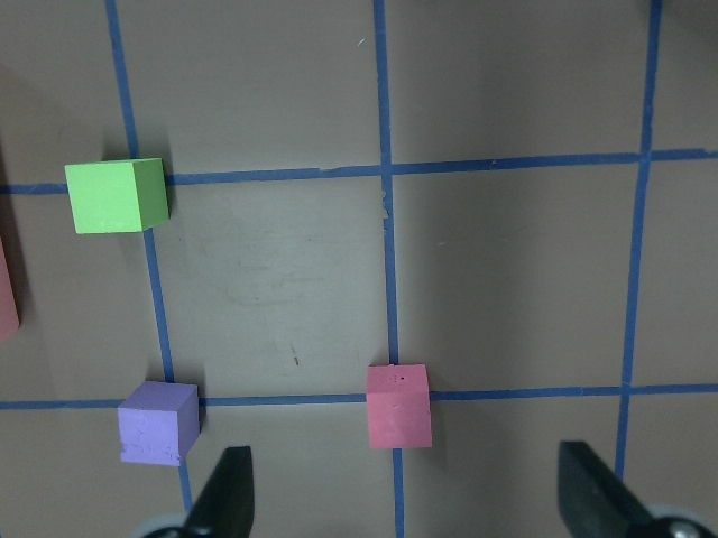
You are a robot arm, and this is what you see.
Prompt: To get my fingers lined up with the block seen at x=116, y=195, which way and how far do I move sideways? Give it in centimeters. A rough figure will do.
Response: Left by 23 cm

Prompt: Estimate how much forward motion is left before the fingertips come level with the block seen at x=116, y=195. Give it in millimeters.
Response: 317 mm

